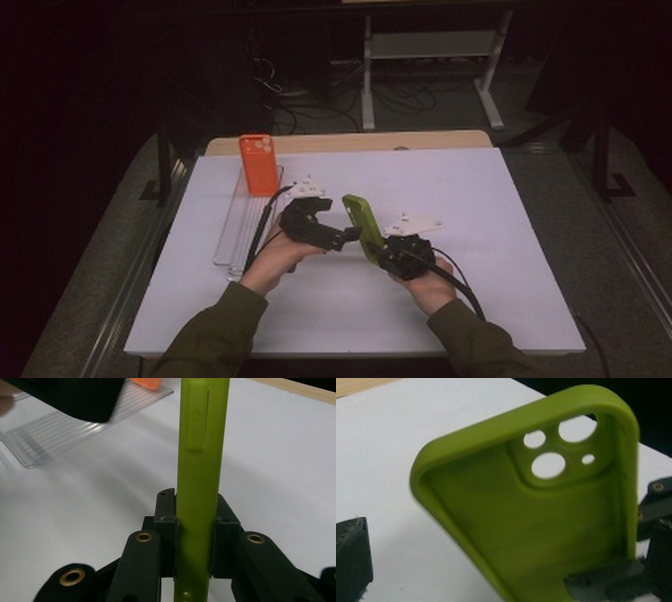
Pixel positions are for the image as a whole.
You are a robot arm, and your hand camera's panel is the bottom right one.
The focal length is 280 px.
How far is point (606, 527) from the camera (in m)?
0.118
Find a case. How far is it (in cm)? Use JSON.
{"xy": [532, 515], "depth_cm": 11.0}
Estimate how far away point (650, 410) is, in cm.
69.9
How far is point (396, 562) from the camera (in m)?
0.211
